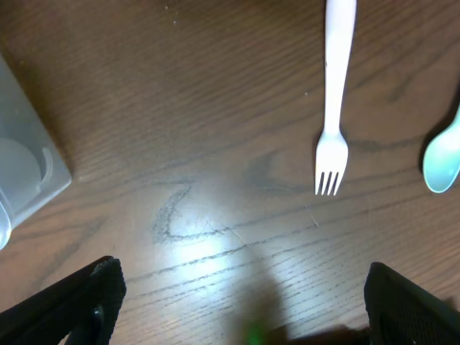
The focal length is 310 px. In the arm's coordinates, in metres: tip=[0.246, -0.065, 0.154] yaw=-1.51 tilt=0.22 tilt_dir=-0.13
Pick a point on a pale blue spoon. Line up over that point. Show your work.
Pale blue spoon: pixel (448, 148)
Where the gripper would land: (232, 169)
Error right in the picture ≈ 0.174 m
Error up in the picture ≈ 0.019 m
Picture right, in the arm's axes = (cos(yaw), sin(yaw)) = (cos(-1.51), sin(-1.51)) = (0.061, -0.998)
Picture up, in the arm's axes = (-sin(yaw), cos(yaw)) = (0.998, 0.061)
Move = error right · picture right + error up · picture up = 0.174 · (0.061, -0.998) + 0.019 · (0.998, 0.061) = (0.030, -0.172) m
Target = tip + move = (0.246, -0.065) + (0.030, -0.172) = (0.276, -0.237) m
Distance to move = √(0.030² + (-0.172)²) = 0.175 m
Lined up before the move (within 0.02 m)? 0.175 ≥ 0.02, so no
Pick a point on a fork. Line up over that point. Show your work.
Fork: pixel (333, 149)
Where the gripper would land: (232, 169)
Error right in the picture ≈ 0.080 m
Error up in the picture ≈ 0.018 m
Picture right, in the arm's axes = (cos(yaw), sin(yaw)) = (cos(-1.51), sin(-1.51)) = (0.061, -0.998)
Picture up, in the arm's axes = (-sin(yaw), cos(yaw)) = (0.998, 0.061)
Move = error right · picture right + error up · picture up = 0.080 · (0.061, -0.998) + 0.018 · (0.998, 0.061) = (0.023, -0.079) m
Target = tip + move = (0.246, -0.065) + (0.023, -0.079) = (0.269, -0.144) m
Distance to move = √(0.023² + (-0.079)²) = 0.082 m
Lined up before the move (within 0.02 m)? 0.082 ≥ 0.02, so no
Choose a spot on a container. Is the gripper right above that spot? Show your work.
Container: pixel (3, 173)
Where the gripper would land: (232, 169)
Error right in the picture ≈ -0.139 m
Error up in the picture ≈ 0.012 m
Picture right, in the arm's axes = (cos(yaw), sin(yaw)) = (cos(-1.51), sin(-1.51)) = (0.061, -0.998)
Picture up, in the arm's axes = (-sin(yaw), cos(yaw)) = (0.998, 0.061)
Move = error right · picture right + error up · picture up = -0.139 · (0.061, -0.998) + 0.012 · (0.998, 0.061) = (0.003, 0.139) m
Target = tip + move = (0.246, -0.065) + (0.003, 0.139) = (0.249, 0.074) m
Distance to move = √(0.003² + 0.139²) = 0.139 m
Lined up (within 0.02 m)? 0.139 ≥ 0.02, so no
